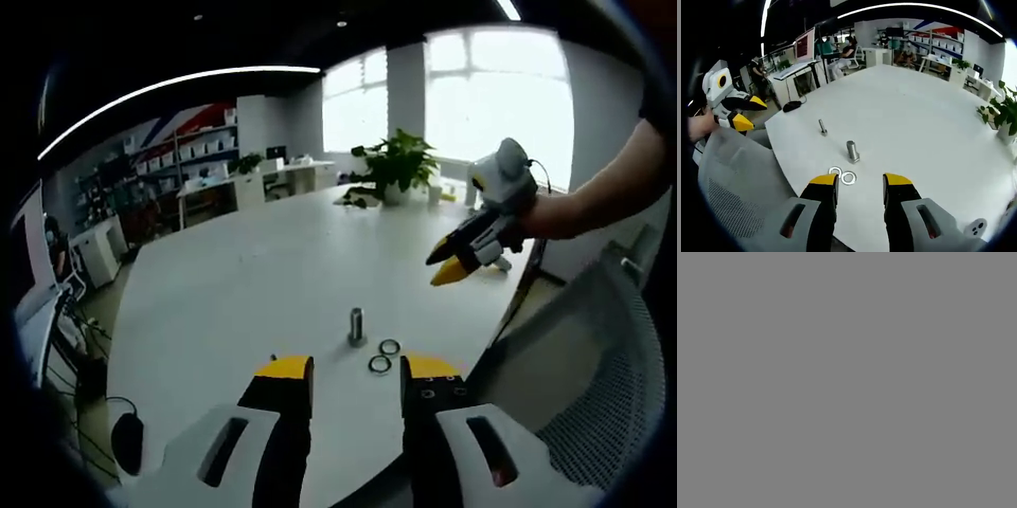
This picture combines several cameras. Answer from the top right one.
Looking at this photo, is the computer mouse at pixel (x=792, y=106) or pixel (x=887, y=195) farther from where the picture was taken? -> That's the computer mouse at pixel (x=792, y=106).
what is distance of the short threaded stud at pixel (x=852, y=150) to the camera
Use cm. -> Depth: 24.0 cm.
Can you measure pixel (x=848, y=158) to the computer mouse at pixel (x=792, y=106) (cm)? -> Best guess: 41.2 cm.
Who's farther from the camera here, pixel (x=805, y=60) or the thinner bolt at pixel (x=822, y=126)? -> Farther: pixel (x=805, y=60)
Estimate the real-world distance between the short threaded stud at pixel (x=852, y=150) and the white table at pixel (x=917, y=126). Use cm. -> ~24.2 cm
